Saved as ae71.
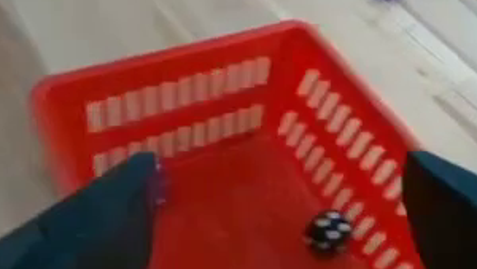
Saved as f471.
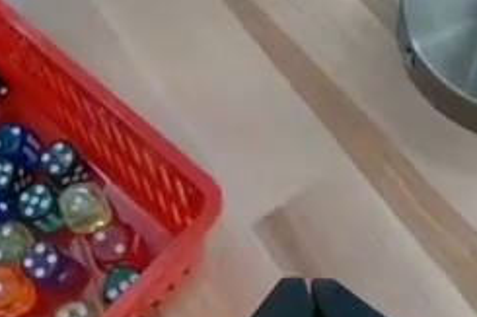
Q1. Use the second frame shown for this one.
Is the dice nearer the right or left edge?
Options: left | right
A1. left

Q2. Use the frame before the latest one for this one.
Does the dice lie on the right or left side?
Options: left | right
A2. right

